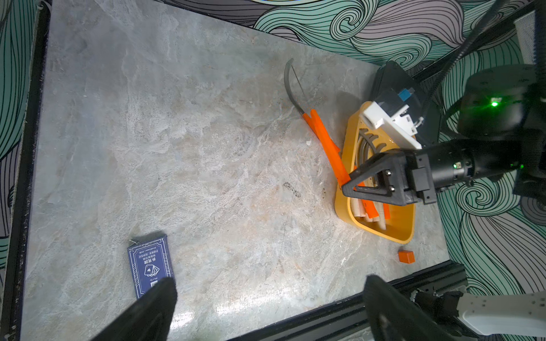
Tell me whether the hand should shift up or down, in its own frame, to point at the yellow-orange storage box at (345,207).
down
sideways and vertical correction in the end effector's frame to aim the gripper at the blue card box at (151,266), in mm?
209 mm left and 202 mm down
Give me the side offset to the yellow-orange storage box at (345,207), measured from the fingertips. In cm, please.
19.0 cm right
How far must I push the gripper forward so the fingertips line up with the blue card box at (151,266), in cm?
17.1 cm
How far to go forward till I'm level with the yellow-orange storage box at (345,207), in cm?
33.0 cm
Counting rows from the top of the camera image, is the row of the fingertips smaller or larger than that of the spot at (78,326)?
smaller
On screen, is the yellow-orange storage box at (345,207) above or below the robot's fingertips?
above
